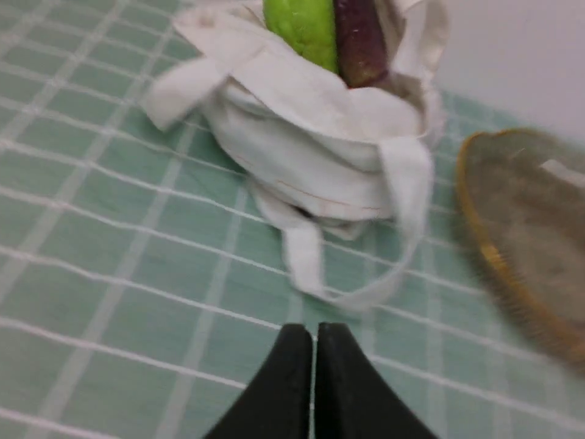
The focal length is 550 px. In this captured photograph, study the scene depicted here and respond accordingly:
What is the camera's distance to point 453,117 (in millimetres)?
558

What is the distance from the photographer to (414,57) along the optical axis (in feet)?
1.253

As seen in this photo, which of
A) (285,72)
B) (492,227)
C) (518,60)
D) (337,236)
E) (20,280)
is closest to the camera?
(20,280)

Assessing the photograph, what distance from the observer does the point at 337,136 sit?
28.2 centimetres

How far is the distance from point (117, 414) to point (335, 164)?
0.531ft

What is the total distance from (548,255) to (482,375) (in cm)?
16.8

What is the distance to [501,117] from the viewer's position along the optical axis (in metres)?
0.604

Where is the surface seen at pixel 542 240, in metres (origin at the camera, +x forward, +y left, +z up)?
(0.461, -0.211, -0.018)

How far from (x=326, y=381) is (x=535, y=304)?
27.9 cm

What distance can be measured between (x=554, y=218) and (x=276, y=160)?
31.1cm

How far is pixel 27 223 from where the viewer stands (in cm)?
27.7

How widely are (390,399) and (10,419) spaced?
18.3 centimetres

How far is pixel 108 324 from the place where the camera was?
25.4cm

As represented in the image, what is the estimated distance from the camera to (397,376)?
0.302 meters

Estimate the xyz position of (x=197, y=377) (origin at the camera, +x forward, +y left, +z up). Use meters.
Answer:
(0.253, 0.043, -0.073)

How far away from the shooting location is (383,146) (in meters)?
0.286

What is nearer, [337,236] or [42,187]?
[42,187]

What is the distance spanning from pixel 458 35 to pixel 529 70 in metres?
0.090

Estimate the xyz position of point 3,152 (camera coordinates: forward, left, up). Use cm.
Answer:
(30.7, 15.7, 3.7)

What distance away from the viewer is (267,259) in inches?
12.68

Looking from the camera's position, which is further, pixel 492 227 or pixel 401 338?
pixel 492 227

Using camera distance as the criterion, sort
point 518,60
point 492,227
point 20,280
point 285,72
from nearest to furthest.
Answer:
point 20,280
point 285,72
point 492,227
point 518,60

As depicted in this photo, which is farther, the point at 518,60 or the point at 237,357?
the point at 518,60
